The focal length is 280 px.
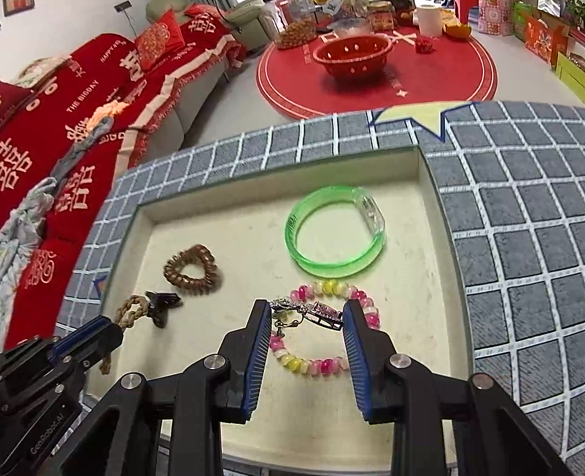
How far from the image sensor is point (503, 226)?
165 mm

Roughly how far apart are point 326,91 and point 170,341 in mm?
560

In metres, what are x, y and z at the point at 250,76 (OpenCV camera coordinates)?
(-0.318, -1.182, 1.820)

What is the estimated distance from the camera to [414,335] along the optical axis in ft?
0.501

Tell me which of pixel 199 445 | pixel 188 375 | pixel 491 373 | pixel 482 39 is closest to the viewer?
pixel 199 445

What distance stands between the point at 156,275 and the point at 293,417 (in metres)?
0.186

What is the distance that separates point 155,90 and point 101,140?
0.403m

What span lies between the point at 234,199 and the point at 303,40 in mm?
833

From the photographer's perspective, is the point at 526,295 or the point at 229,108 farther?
the point at 229,108

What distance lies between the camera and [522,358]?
0.118 metres

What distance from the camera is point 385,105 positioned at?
0.466 meters

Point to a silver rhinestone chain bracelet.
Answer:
(308, 312)

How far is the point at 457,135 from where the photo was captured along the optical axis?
0.224 metres

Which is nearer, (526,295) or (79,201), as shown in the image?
(526,295)

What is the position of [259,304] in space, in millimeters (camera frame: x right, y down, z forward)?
(-14, 28, 115)

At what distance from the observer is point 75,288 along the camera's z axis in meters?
0.309

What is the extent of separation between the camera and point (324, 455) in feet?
0.428

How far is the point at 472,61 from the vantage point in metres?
0.476
